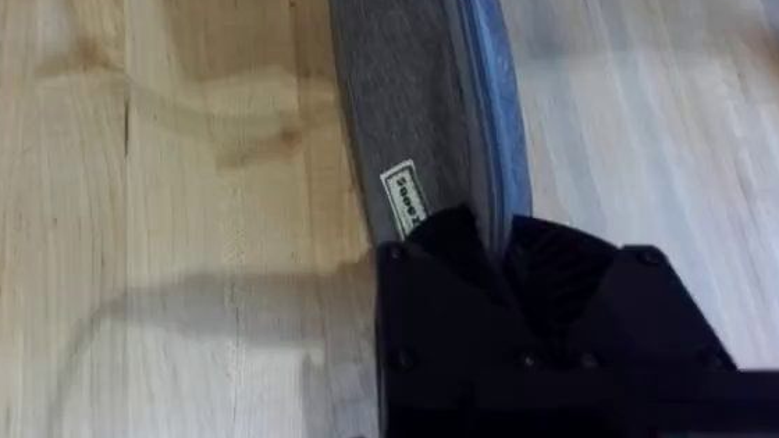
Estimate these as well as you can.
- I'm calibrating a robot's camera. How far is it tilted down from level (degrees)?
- about 75 deg
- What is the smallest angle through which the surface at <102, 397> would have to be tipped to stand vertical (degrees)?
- about 90 deg
